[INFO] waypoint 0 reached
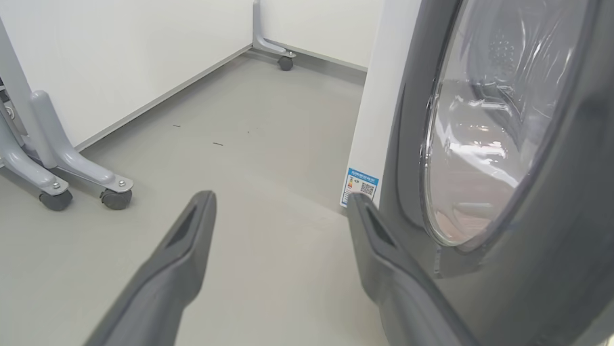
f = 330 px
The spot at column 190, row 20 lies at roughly 903 mm from the camera.
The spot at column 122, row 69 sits 770 mm from the camera.
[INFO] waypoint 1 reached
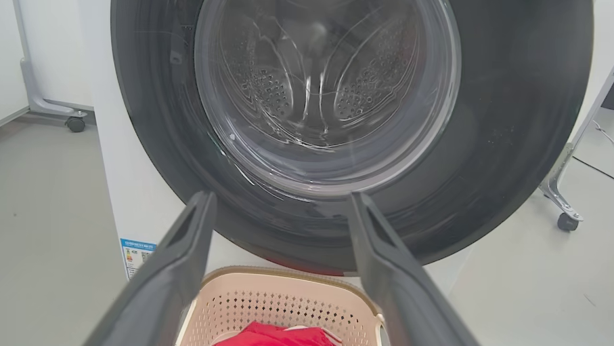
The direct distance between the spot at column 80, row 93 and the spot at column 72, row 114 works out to 79 mm.
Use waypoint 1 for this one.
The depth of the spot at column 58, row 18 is 847 mm.
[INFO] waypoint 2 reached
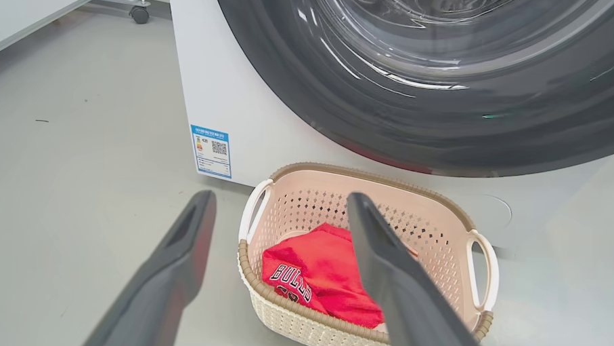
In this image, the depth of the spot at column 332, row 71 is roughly 392 mm.
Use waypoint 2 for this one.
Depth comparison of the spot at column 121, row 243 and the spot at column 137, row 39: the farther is the spot at column 137, row 39.
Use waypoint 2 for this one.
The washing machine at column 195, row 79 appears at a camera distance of 431 mm.
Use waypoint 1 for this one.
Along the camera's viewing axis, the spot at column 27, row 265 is 538 mm out.
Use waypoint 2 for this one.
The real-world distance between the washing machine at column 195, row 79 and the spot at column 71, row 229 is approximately 271 mm.
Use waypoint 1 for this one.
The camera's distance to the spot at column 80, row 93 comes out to 951 mm.
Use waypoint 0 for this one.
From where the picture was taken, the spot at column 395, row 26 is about 473 mm away.
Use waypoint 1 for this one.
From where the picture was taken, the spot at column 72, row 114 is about 973 mm away.
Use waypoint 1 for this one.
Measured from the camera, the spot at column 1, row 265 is 527 mm away.
